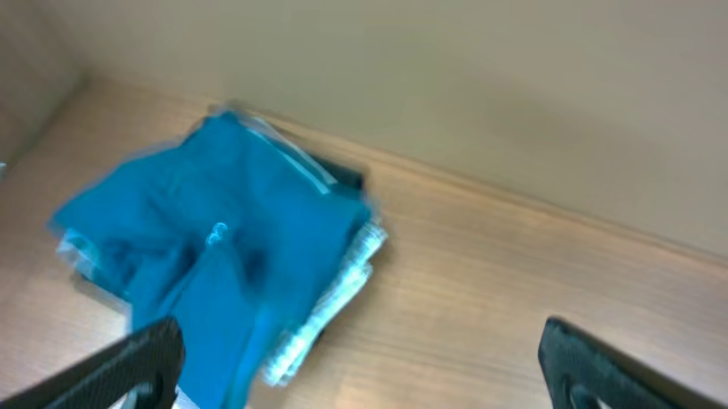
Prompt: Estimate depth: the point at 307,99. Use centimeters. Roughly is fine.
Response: 45 centimeters

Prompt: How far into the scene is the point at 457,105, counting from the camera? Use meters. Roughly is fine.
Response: 0.39 meters

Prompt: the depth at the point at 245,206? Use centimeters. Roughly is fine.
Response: 36 centimeters

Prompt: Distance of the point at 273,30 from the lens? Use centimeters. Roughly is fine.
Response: 37 centimeters

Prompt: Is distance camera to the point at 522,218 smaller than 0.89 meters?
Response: yes

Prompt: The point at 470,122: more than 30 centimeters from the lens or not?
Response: yes

